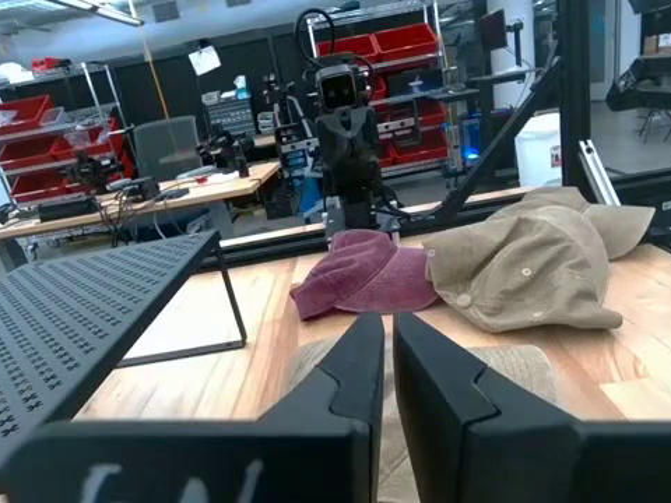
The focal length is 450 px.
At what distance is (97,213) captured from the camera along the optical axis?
6.851 feet

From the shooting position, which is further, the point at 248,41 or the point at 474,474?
the point at 248,41

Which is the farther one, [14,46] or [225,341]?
[14,46]

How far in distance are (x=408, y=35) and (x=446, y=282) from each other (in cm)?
473.4

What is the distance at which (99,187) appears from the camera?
2.687 metres

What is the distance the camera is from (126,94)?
486.4 cm

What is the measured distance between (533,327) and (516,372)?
0.438ft

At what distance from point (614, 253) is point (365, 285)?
303 millimetres

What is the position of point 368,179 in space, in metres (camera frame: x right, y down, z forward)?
(0.053, -0.115, 0.728)

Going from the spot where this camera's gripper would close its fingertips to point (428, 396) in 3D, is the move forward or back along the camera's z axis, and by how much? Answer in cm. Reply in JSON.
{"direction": "back", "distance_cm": 3.5}

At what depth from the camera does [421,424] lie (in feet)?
0.262

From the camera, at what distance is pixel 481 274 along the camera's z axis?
0.473 metres

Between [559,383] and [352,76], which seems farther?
[352,76]

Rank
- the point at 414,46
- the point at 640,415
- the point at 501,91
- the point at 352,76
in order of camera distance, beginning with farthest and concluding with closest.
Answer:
the point at 414,46 → the point at 501,91 → the point at 352,76 → the point at 640,415

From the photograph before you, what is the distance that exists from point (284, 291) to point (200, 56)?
15.959ft

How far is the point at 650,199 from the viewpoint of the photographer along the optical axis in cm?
72.7

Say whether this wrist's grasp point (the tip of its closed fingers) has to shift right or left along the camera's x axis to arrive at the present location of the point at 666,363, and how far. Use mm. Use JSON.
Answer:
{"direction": "right", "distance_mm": 252}

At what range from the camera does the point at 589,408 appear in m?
0.324

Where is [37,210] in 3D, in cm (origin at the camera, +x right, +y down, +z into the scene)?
(-149.9, -20.7, 230.5)

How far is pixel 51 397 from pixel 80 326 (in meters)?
0.087

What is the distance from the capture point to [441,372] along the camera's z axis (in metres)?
0.072

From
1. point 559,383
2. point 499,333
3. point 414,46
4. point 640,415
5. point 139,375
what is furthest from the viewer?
point 414,46

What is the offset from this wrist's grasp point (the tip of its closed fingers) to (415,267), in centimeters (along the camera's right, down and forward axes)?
(8.2, -0.1, 42.2)

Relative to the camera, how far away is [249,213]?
2.611 m

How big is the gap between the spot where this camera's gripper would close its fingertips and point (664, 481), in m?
0.075

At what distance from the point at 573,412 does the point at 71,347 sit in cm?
34.0

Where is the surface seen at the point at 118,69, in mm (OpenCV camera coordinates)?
(-2271, -1909, 4789)
